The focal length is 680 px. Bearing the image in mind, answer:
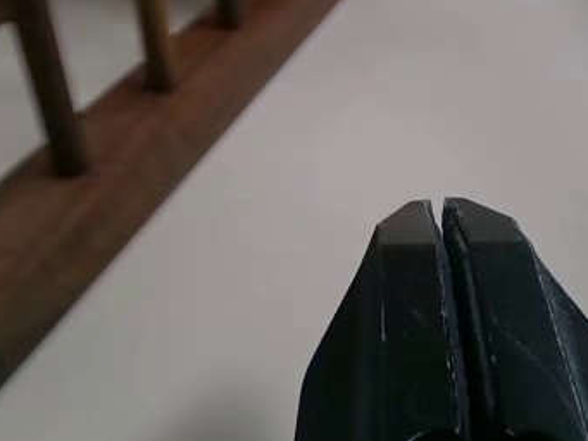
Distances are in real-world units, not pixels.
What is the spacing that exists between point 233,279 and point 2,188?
54mm

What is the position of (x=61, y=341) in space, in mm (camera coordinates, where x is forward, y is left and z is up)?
(150, 48, -25)

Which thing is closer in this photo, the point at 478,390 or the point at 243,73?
the point at 478,390

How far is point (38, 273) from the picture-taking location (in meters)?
0.143

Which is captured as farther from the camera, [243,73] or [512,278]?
[243,73]

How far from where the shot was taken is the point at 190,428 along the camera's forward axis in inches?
5.34

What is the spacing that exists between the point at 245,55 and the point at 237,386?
10.8 cm

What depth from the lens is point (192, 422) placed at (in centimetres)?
13.6

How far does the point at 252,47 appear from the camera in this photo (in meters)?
0.212

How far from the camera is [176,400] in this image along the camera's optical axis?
5.51 inches

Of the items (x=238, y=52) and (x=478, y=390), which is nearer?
(x=478, y=390)

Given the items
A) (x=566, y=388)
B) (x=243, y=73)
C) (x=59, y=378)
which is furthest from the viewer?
(x=243, y=73)

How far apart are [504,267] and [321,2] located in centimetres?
19.5

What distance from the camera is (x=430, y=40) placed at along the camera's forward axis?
0.239 m

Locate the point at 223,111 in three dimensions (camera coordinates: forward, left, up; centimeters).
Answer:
(19.8, 2.0, 3.2)

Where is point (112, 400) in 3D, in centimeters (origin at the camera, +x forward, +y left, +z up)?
(14.0, 3.5, -3.5)

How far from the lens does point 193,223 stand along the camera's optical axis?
17.5 centimetres

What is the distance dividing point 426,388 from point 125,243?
0.386 ft

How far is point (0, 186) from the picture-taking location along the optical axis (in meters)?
0.158

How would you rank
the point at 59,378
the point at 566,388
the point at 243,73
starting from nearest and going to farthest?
1. the point at 566,388
2. the point at 59,378
3. the point at 243,73

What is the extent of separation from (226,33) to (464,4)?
106mm

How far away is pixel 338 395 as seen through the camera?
0.216ft

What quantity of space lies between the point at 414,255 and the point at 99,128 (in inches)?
4.68
